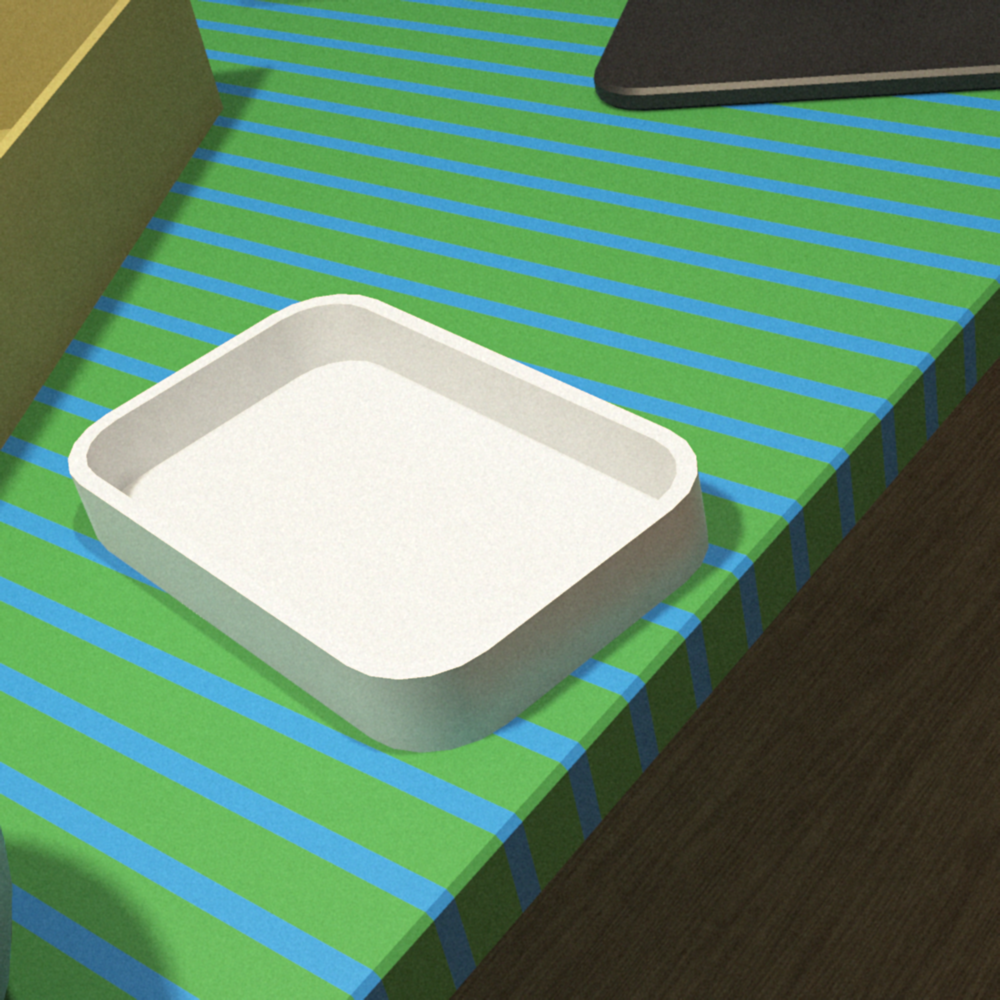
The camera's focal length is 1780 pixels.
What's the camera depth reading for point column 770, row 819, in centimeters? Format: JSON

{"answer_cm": 125.3}

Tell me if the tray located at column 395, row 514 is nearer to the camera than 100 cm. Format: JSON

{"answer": true}

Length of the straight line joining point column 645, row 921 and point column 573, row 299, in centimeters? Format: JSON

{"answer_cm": 69.1}

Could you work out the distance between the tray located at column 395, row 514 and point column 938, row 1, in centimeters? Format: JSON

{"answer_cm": 35.1}

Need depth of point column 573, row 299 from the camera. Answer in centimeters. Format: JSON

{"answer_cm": 61.4}

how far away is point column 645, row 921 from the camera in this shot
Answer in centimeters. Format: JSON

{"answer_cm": 120.3}

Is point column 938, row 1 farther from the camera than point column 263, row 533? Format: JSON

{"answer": true}

